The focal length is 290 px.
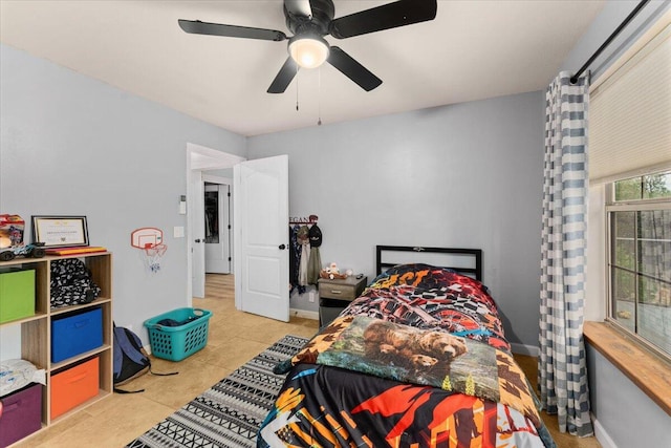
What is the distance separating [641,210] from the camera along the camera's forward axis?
1.60 m

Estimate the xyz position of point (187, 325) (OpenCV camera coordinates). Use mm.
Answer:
(-1401, 961, 2734)

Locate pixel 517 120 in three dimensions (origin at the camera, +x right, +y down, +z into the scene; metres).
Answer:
(1.77, -1.01, 2.82)

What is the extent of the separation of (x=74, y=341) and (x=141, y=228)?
1.10 metres

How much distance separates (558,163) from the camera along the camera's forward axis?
1914mm

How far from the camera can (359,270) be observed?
3.54 meters

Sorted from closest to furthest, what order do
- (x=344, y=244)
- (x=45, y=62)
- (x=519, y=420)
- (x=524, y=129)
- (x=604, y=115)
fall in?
1. (x=519, y=420)
2. (x=604, y=115)
3. (x=45, y=62)
4. (x=524, y=129)
5. (x=344, y=244)

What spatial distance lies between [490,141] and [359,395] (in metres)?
2.73

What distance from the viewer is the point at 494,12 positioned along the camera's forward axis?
168 cm

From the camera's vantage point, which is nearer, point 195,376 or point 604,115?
point 604,115

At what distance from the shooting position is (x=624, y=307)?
177 centimetres

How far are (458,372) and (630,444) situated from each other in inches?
41.9

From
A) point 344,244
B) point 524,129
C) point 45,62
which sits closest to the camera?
point 45,62

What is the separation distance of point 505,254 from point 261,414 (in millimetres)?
2587

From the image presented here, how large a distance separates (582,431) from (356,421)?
1585 mm

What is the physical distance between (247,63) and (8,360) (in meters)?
2.65

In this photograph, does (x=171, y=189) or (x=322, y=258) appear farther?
(x=322, y=258)

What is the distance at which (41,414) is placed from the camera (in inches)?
75.0

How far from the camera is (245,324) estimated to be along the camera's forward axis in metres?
3.61

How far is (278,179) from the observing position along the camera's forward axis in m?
3.70

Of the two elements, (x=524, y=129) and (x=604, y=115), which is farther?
(x=524, y=129)

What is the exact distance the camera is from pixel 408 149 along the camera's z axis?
3268mm

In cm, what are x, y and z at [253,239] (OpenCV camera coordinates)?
(-112, 21, 394)
